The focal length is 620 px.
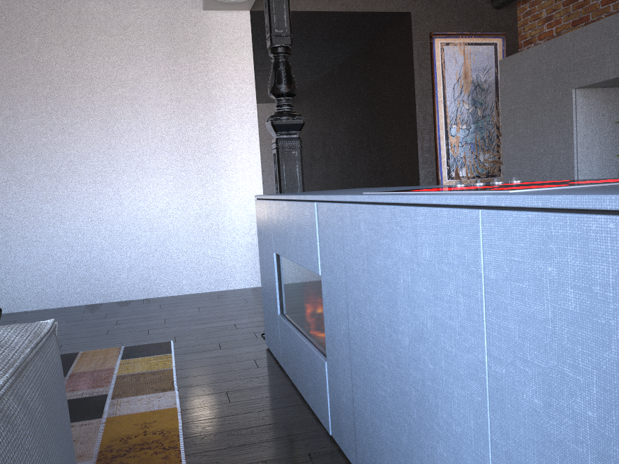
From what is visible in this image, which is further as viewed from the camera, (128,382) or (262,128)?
(262,128)

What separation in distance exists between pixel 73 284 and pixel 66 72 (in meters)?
1.73

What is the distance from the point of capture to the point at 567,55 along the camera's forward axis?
4.25 metres

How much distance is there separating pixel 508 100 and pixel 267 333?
117 inches

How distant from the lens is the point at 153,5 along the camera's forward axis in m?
5.23

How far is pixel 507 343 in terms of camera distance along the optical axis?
0.93 m

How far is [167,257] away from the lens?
5369 mm

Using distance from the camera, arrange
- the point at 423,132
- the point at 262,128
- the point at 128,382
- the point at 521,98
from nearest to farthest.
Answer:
the point at 128,382, the point at 521,98, the point at 423,132, the point at 262,128

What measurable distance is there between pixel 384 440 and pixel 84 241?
4226mm

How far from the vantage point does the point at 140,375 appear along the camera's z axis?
9.90 feet

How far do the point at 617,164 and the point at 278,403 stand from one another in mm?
3168

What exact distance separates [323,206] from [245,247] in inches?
142

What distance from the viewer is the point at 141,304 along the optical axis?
16.6 feet

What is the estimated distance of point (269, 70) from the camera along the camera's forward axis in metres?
8.18

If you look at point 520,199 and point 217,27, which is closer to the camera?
point 520,199

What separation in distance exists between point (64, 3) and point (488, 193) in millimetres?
4966

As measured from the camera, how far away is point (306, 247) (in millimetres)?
2243

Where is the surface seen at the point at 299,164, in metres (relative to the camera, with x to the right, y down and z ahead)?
(-0.06, -0.39, 3.61)

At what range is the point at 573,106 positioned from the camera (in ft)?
13.9

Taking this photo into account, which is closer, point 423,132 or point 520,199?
point 520,199

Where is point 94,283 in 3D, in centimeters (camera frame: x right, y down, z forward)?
(-180, 43, 524)

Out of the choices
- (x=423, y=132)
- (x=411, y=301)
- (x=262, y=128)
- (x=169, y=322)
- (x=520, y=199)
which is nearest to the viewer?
(x=520, y=199)

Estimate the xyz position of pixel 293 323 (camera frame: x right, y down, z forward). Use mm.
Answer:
(-70, 399, 2697)
